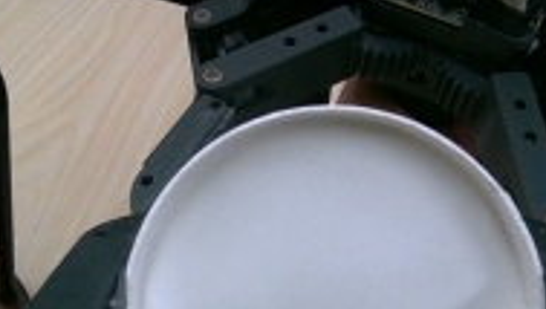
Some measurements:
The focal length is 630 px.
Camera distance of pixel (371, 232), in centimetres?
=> Approx. 8 cm.
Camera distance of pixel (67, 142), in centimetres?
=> Approx. 36 cm.
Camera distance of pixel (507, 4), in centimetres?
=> Approx. 18 cm.
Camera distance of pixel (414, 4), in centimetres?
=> Approx. 18 cm.
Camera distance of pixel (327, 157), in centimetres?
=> Approx. 9 cm.
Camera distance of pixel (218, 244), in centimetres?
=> Approx. 8 cm.
